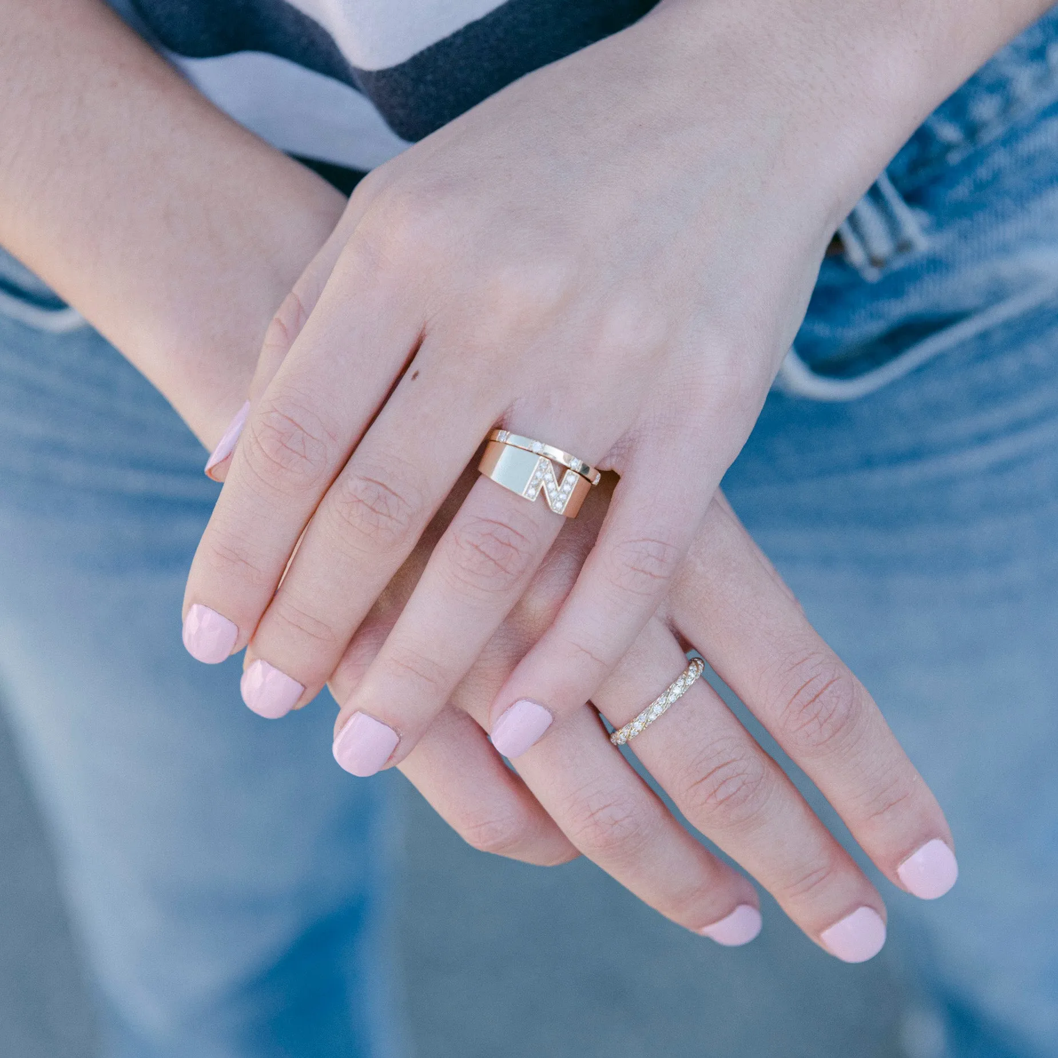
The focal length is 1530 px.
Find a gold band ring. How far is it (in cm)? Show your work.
Pixel: (536, 472)
Endpoints: (485, 449), (587, 493)
Size in the image = √((587 − 485)² + (493 − 449)²) = 111 px
True size ≈ 1.9 cm
Depth = focal length × true size / size in the image = 1530 × 1.9 / 111 = 26.2 cm
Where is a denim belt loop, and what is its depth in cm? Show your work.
Pixel: (880, 230)
Endpoints: (862, 276), (895, 189)
Size in the image = √((895 − 862)² + (276 − 189)²) = 93 px
True size ≈ 1.8 cm
Depth = focal length × true size / size in the image = 1530 × 1.8 / 93 = 29.6 cm
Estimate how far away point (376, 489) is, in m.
0.258
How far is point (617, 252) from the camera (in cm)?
25.7
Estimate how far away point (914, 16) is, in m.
0.269
